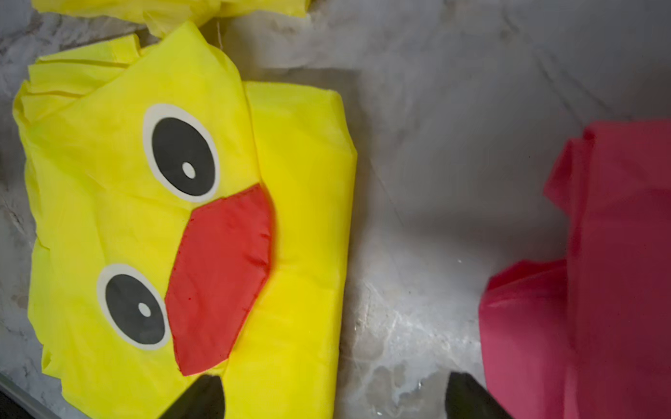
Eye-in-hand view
Q: I need to know if the spot at pixel (446, 374) is closer than 100 mm to the camera. Write 1 for yes and 0 for no.
A: 0
Q: I need to know if the spot at pixel (460, 180) is closer than 80 mm to the camera. Write 1 for yes and 0 for no.
A: 0
Q: I need to know if the spot at pixel (361, 152) is closer than 300 mm to the camera. Write 1 for yes and 0 for no.
A: 1
Q: I need to know if the spot at pixel (320, 403) is closer than 100 mm to the camera. Write 1 for yes and 0 for no.
A: 0
Q: I need to know if the spot at pixel (326, 399) is closer than 90 mm to the camera. Write 1 for yes and 0 for no.
A: 0
Q: I need to know if the spot at pixel (670, 45) is closer than 50 mm to the camera. Write 1 for yes and 0 for no.
A: 0
